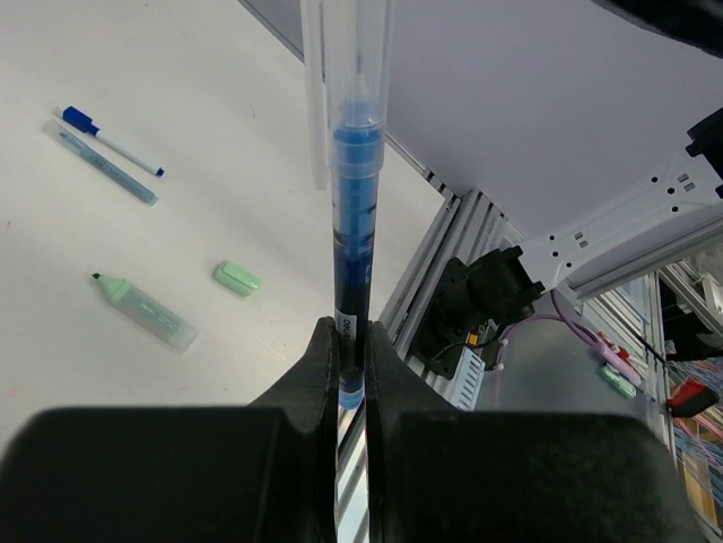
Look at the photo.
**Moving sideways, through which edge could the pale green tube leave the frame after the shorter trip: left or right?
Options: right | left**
left

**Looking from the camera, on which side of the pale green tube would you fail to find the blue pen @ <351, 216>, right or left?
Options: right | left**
left

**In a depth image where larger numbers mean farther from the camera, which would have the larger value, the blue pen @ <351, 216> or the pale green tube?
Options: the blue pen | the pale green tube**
the pale green tube

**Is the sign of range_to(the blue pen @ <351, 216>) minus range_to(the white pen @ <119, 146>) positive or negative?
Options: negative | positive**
negative

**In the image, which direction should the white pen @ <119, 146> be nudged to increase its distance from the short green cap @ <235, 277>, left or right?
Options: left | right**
left

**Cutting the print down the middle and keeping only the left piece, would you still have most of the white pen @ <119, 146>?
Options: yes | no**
yes

